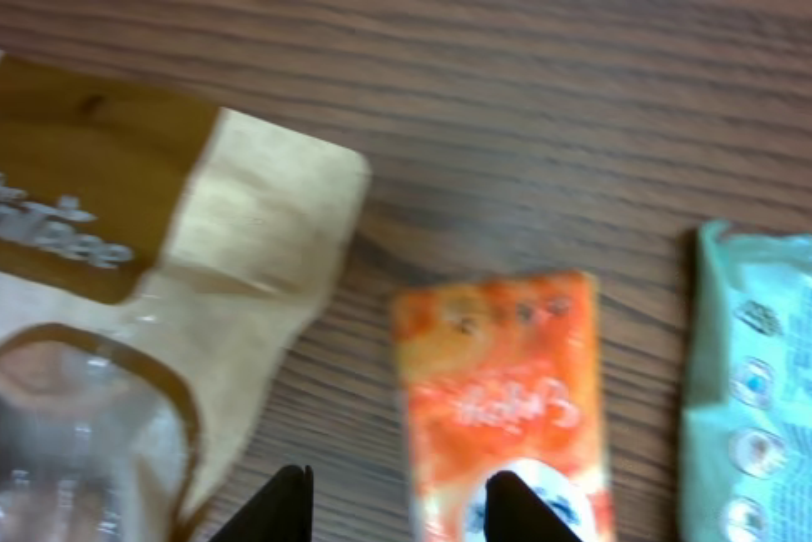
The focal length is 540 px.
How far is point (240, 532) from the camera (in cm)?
6.9
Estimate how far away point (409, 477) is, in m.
0.166
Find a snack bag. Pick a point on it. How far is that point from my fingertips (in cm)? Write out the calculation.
Where the fingertips would meet: pixel (402, 496), depth ≈ 9.5 cm
Snack bag: pixel (499, 361), depth ≈ 13.7 cm
Ahead = object depth − fingertip depth = 13.7 − 9.5 = 4.2 cm
Right of the fingertips ≈ 2.4 cm
Down from the fingertips ≈ -1.9 cm
Straight-line distance = √(ahead² + right² + down²) = √(4.2² + 2.4² + (-1.9)²) = 5.2 cm
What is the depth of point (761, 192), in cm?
16.0
